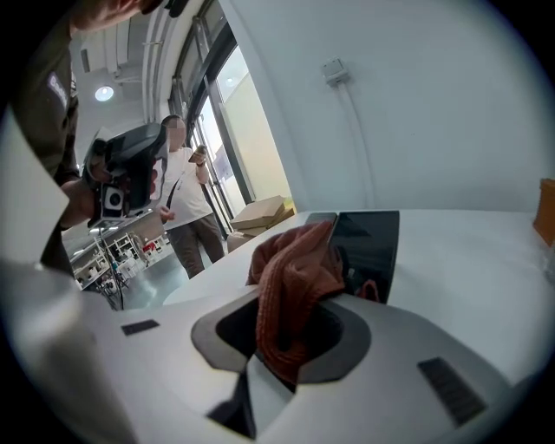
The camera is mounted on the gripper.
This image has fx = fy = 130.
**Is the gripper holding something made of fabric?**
Yes, a piece of fabric is held between the gripper's jaws.

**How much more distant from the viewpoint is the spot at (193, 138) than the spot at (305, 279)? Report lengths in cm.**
around 175.7 centimeters

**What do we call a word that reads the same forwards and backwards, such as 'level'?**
A word that reads the same in both directions is called a palindrome.

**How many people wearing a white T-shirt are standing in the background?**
There is one person in a white T-shirt standing in the background.

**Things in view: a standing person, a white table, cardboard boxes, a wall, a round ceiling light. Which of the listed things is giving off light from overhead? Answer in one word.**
Light

